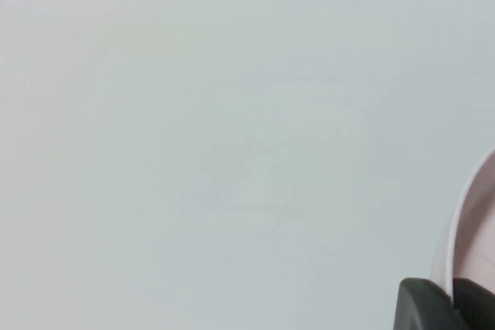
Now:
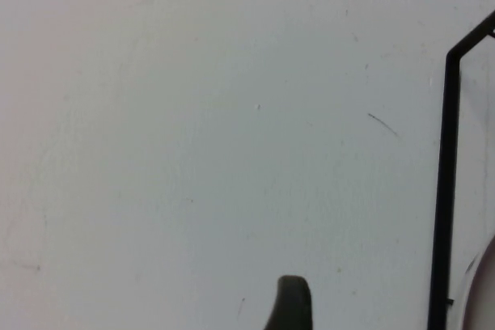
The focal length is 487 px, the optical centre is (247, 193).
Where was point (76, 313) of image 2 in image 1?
[324, 250]
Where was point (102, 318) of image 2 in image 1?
[341, 256]
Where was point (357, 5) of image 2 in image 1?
out of view
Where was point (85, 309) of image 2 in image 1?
[330, 248]
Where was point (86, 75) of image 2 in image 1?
[345, 59]
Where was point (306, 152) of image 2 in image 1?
out of view
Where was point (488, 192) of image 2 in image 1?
out of view
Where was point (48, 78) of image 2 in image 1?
[316, 59]
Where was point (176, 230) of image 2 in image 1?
[400, 199]
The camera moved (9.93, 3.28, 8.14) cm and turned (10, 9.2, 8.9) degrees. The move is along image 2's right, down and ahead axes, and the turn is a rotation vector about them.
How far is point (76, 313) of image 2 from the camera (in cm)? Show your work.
Same point in image 1: (324, 250)
Lens distortion: small
With the camera's turn undone = (324, 250) rotated by (-10, -9.2, -8.9) degrees = (261, 330)
Parallax in x = 261 - 76 = 185 px
Pixels from centre = 261 - 247 = 14 px
Depth = (focal length · move right - pixels from centre · move ahead) / parallax = (487 · 9.93 - 14 · 8.14) / 185 = (4835.91 - 113.96) / 185 = 4721.95 / 185 = 25.5 cm
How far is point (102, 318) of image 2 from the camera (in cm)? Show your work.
Same point in image 1: (341, 256)
Lens distortion: small
With the camera's turn undone = (341, 256) rotated by (-10, -9.2, -8.9) degrees = (279, 333)
Parallax in x = 279 - 102 = 177 px
Pixels from centre = 279 - 247 = 32 px
Depth = (focal length · move right - pixels from centre · move ahead) / parallax = (487 · 9.93 - 32 · 8.14) / 177 = (4835.91 - 260.48) / 177 = 4575.43 / 177 = 25.8 cm
